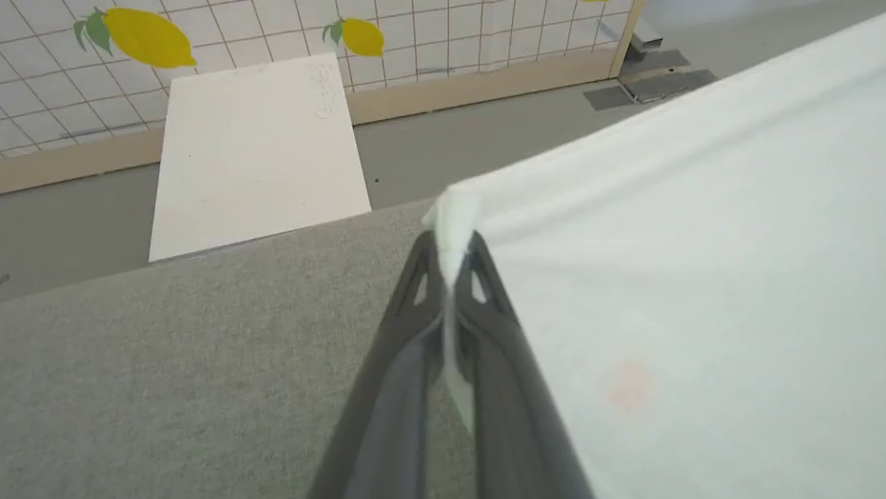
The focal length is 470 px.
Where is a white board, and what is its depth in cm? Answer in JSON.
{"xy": [258, 164], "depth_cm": 53.7}
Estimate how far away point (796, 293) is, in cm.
18.0
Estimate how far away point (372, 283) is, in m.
0.193
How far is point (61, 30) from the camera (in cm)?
54.0
